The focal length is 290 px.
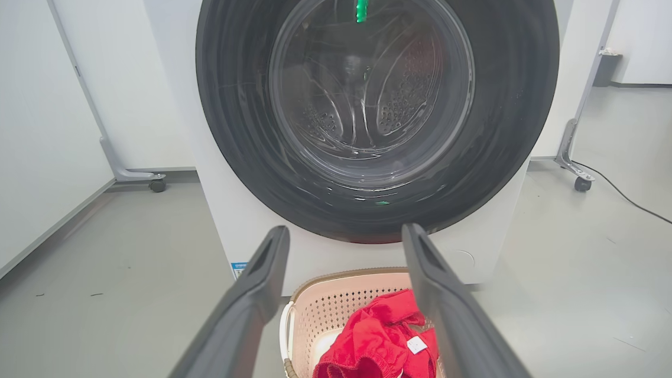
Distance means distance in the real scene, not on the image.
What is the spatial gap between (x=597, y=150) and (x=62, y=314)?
6.528 feet

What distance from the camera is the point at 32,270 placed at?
2.440 ft

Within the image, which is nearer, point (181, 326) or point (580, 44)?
point (181, 326)

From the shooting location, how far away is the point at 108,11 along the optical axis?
833 millimetres

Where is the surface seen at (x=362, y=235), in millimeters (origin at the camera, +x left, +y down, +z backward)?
(-43, 79, -488)

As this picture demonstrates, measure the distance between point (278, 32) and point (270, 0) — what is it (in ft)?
0.132

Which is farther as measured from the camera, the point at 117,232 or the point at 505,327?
the point at 117,232

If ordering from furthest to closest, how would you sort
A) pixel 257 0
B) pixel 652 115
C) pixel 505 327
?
pixel 652 115
pixel 505 327
pixel 257 0

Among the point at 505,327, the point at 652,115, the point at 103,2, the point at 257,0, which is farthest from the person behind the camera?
the point at 652,115

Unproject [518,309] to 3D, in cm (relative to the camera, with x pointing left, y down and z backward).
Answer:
(-37.7, 25.1, -59.8)

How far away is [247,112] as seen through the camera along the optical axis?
0.420 metres

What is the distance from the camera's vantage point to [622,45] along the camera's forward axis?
7.787 feet

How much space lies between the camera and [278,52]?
1.323ft

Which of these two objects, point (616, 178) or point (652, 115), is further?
point (652, 115)

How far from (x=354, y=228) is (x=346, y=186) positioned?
72mm

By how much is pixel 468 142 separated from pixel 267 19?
0.329 m

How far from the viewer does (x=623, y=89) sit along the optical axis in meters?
2.480

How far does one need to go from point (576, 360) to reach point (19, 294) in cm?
119.5

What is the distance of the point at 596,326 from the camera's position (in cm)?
55.3

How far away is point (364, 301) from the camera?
0.550 metres

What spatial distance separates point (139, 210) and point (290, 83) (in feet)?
2.759

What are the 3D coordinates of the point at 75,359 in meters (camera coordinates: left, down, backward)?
(0.489, 0.321, -0.538)

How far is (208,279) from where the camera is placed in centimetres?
70.7
